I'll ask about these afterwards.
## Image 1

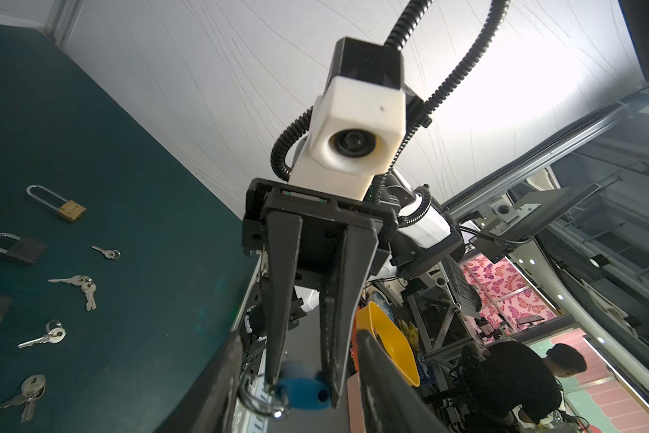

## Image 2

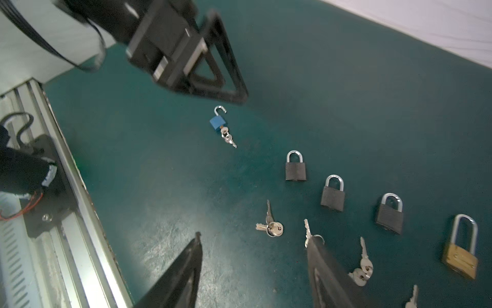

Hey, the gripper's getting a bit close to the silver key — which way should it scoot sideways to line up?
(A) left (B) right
B
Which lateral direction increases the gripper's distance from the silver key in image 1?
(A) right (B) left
A
